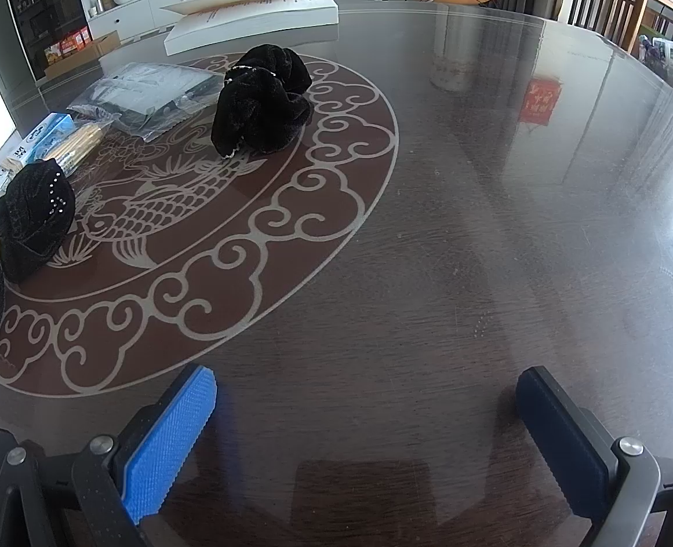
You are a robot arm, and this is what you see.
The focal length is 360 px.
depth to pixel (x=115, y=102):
24.1 centimetres
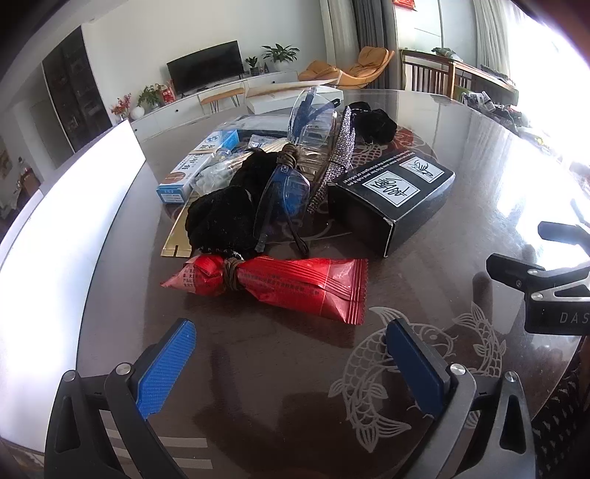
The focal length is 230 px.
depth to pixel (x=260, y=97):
43.1 centimetres
